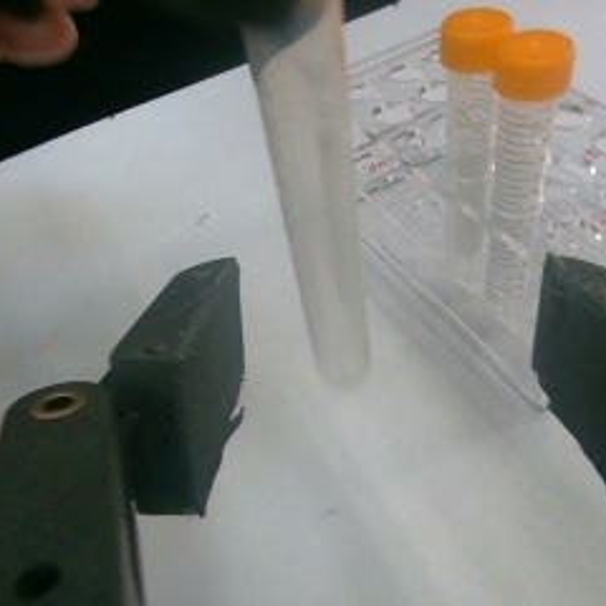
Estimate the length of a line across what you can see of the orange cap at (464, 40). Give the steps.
Actual size ≈ 1.7 cm
Edge pixels: (440, 40), (501, 40)
Apparent size = 501 - 440 = 61 px
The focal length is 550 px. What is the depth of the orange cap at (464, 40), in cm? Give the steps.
Depth = focal length * actual size / apparent size = 550 * 1.7 / 61 = 15.3 cm
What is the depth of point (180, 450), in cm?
7.4
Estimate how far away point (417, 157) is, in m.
0.21
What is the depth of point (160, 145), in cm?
35.9
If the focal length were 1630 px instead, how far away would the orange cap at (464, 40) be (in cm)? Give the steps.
Depth = focal length * actual size / apparent size = 1630 * 1.7 / 61 = 45.4 cm
